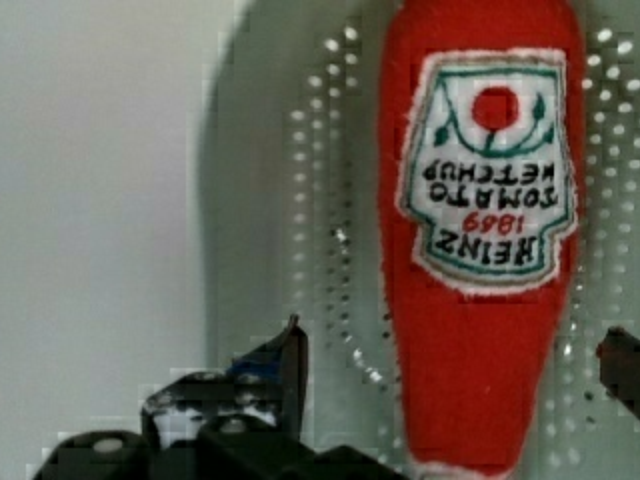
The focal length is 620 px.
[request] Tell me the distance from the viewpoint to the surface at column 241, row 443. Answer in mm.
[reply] I'd estimate 98 millimetres.
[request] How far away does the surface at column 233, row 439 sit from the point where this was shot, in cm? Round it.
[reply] It's about 10 centimetres away.
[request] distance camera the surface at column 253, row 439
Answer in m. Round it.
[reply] Somewhere near 0.10 metres.
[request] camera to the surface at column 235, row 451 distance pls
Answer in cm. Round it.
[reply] The surface at column 235, row 451 sits about 10 centimetres away.
